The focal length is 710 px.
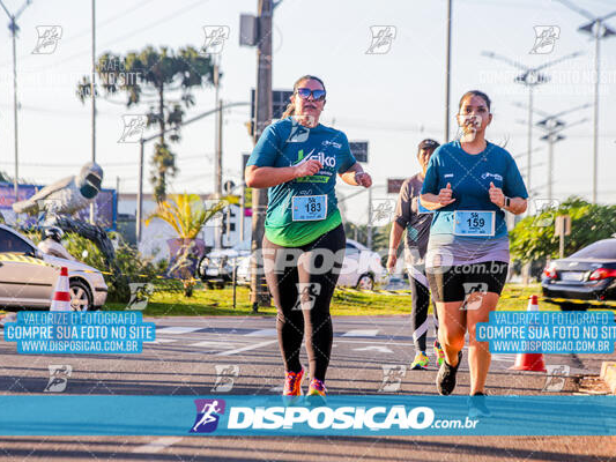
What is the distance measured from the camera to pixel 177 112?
36.3 feet

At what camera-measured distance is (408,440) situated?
3936 millimetres

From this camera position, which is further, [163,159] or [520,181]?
[163,159]

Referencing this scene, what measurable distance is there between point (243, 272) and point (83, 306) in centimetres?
577

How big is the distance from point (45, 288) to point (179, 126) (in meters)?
3.42

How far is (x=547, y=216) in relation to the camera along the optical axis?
11319 millimetres

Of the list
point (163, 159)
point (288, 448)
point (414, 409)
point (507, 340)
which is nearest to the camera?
point (288, 448)

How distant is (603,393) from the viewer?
18.9 ft

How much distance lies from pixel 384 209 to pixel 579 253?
211 inches

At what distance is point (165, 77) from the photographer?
378 inches

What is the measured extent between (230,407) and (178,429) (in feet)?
1.77

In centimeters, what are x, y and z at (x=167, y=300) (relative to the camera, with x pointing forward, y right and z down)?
(1593, -318, 158)

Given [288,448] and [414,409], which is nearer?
[288,448]

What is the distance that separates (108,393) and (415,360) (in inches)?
113

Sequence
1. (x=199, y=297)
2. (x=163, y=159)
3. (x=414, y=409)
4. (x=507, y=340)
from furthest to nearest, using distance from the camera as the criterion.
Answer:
(x=199, y=297)
(x=163, y=159)
(x=507, y=340)
(x=414, y=409)

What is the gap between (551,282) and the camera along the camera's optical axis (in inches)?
469

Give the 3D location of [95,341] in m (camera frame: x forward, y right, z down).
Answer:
(7.67, -2.31, 1.20)

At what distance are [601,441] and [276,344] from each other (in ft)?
16.5

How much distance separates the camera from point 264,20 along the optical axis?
12.4 meters

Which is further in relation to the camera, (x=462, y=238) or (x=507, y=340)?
(x=507, y=340)

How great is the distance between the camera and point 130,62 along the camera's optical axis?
26.7 feet

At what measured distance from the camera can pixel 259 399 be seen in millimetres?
4785

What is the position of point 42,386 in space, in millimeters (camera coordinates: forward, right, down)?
(5362, -2012, 1177)
